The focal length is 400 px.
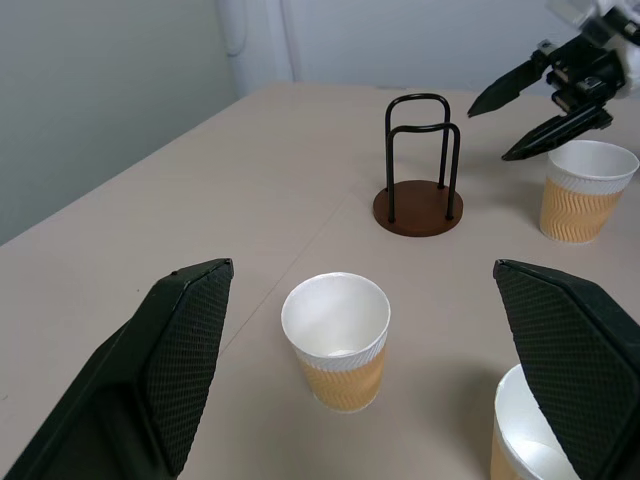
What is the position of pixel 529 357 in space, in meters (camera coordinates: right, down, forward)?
(0.047, 0.026, 0.087)

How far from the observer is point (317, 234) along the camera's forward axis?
0.45 m

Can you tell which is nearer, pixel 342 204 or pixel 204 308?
pixel 204 308

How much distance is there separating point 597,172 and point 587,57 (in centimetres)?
12.1

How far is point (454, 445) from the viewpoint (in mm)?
264

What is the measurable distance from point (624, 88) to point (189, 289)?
387mm

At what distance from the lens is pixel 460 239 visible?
0.41 m

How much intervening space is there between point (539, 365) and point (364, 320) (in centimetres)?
19.8

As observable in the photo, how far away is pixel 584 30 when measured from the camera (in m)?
0.29

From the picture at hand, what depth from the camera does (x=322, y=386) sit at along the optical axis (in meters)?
0.27

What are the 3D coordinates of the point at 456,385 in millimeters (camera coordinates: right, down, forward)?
(103, 109, 297)

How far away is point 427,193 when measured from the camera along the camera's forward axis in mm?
467

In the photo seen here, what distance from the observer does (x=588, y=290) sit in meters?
0.07

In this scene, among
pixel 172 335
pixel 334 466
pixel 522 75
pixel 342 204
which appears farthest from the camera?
pixel 342 204

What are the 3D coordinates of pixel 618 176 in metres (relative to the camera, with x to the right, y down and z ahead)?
(0.257, -0.056, 0.335)

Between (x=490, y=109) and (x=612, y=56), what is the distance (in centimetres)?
9.9

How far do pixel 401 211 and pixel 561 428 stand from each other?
382mm

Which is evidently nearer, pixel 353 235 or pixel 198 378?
pixel 198 378

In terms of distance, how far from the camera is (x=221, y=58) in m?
1.00

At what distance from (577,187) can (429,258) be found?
0.14 metres

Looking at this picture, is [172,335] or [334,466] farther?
[334,466]

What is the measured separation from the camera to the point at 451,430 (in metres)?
0.27

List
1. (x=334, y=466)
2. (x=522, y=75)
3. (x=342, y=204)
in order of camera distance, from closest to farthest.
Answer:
1. (x=334, y=466)
2. (x=522, y=75)
3. (x=342, y=204)
